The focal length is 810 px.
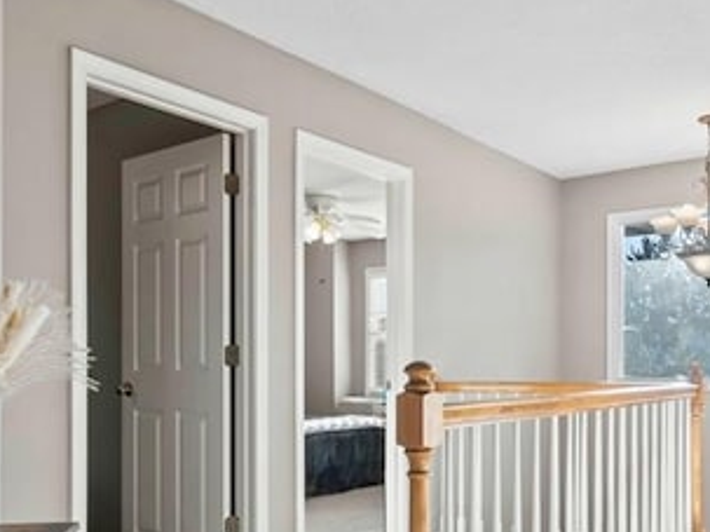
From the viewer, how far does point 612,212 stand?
19.3 ft

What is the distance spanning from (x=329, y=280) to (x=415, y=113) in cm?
494

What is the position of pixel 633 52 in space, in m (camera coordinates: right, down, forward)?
(1.27, -0.96, 3.66)

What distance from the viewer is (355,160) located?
4172 millimetres

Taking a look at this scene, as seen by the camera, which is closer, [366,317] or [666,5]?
[666,5]

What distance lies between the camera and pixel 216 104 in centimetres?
340

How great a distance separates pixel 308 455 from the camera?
254 inches

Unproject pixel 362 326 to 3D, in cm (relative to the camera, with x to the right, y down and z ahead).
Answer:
(10, 71, 932)

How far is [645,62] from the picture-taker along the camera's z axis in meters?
3.76

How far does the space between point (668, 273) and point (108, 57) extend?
4.17 meters

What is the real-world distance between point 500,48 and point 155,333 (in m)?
2.10

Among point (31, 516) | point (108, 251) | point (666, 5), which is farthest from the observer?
point (108, 251)

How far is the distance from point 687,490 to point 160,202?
9.15 feet

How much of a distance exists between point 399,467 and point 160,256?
66.3 inches

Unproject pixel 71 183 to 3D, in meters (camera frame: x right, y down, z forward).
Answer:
(-0.95, -0.27, 2.88)

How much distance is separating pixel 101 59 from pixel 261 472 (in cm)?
173

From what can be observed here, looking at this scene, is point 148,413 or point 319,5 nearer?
point 319,5

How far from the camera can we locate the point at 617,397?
106 inches

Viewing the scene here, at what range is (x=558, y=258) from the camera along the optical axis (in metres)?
6.06

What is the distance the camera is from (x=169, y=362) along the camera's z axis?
12.7 ft

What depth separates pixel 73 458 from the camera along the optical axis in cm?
278

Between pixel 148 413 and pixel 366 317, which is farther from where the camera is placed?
pixel 366 317

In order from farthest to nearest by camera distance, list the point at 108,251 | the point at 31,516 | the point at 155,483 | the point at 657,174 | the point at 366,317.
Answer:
the point at 366,317, the point at 657,174, the point at 108,251, the point at 155,483, the point at 31,516
